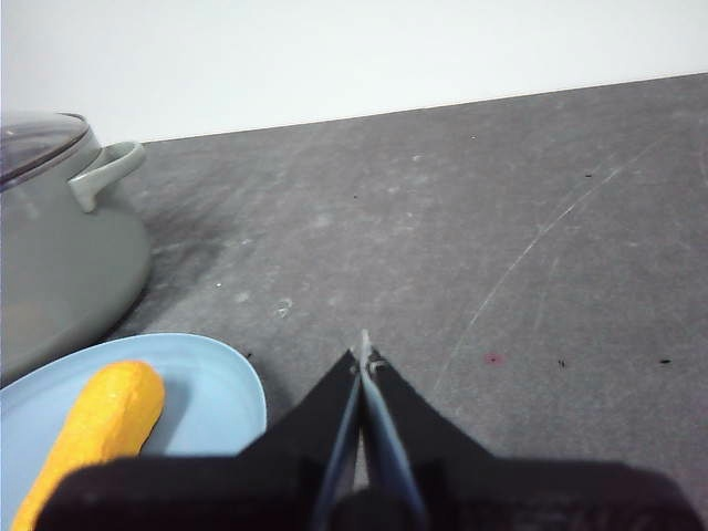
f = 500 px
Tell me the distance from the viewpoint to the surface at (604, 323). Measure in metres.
0.300 m
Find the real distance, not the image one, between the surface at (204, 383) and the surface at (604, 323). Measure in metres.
0.245 m
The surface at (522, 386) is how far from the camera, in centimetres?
27.1 cm
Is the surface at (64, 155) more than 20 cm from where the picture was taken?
yep
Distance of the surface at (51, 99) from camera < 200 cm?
yep
